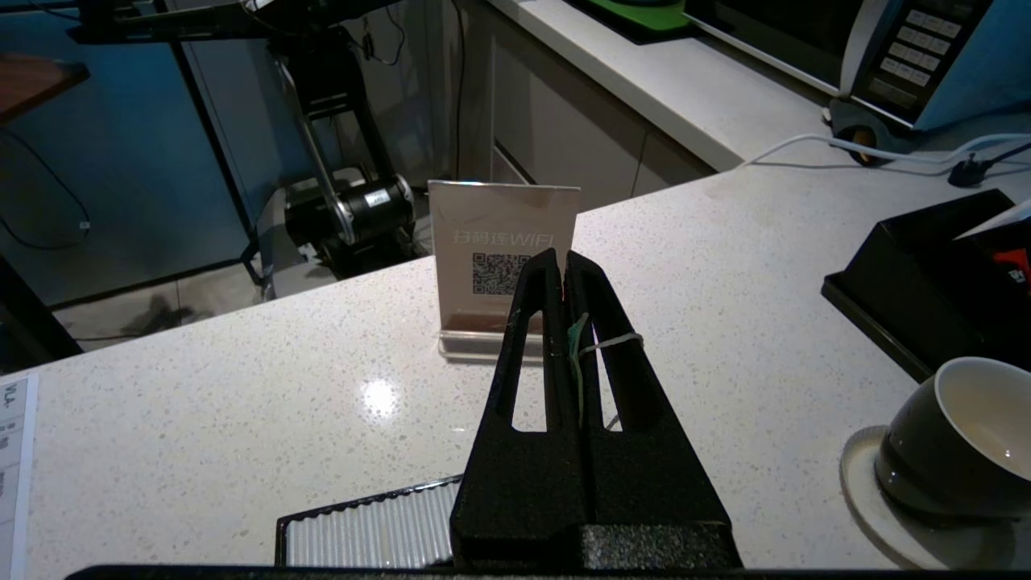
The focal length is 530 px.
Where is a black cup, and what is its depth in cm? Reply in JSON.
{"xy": [954, 457], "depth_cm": 30.8}
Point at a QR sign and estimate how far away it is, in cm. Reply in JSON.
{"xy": [495, 267], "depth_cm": 39.9}
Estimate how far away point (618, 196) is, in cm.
101.1
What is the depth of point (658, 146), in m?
0.85
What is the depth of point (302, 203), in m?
1.55
